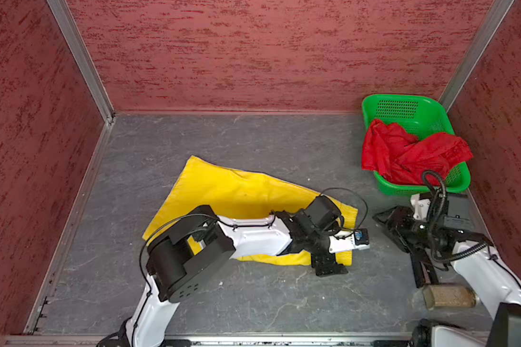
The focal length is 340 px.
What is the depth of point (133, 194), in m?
1.023
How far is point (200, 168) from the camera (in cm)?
104.3
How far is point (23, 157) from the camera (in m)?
0.822
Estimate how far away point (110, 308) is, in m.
0.823
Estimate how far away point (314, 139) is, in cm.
117.0
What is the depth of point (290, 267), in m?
0.886
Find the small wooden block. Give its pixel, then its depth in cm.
(435, 296), 80.0 cm
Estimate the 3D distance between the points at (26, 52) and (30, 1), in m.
0.128
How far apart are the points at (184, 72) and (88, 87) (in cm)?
32.3
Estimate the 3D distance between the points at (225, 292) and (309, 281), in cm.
21.2
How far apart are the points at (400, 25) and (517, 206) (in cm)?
58.0
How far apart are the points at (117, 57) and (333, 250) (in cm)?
86.6
